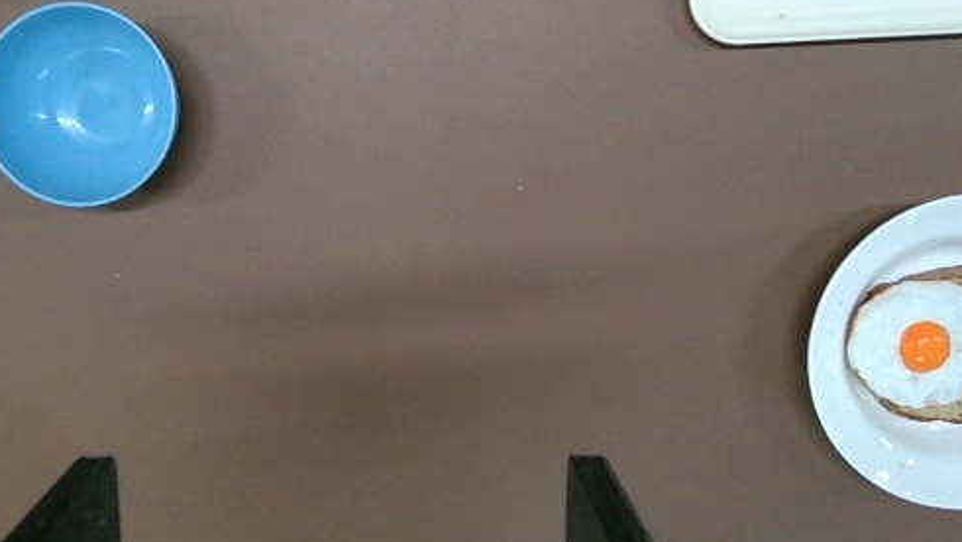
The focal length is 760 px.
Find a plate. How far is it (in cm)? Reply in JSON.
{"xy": [951, 466], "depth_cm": 53.7}
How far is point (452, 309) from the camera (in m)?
0.556
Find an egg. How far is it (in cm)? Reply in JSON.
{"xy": [921, 334], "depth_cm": 52.8}
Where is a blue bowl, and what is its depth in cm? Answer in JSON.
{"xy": [79, 108], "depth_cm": 54.0}
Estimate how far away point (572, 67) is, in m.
0.539
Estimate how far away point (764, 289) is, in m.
0.548
